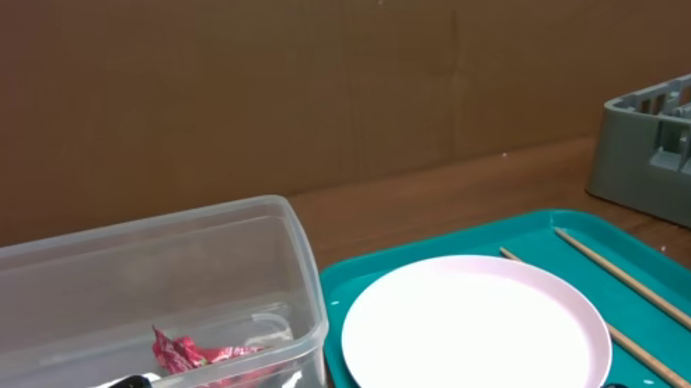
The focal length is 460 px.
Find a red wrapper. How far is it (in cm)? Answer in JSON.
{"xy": [181, 356], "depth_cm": 34.3}
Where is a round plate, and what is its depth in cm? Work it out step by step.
Position in the image: (477, 345)
Edges: (344, 349), (610, 349)
Size in the image = 610 − 344 = 266 px
Physical size ≈ 18.1 cm
Depth = focal length × physical size / size in the image = 460 × 18.1 / 266 = 31.3 cm
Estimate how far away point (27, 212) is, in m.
0.526
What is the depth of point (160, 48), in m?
0.491
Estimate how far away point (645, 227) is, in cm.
47.2
